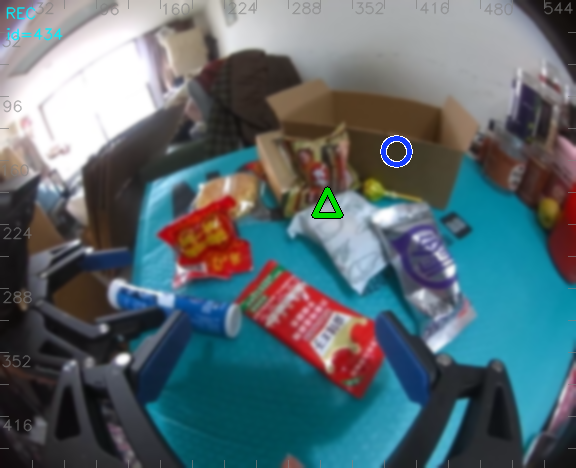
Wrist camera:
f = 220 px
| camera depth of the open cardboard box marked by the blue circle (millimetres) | 205 |
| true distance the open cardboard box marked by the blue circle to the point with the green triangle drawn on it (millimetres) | 103 |
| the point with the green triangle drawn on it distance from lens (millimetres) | 207 |
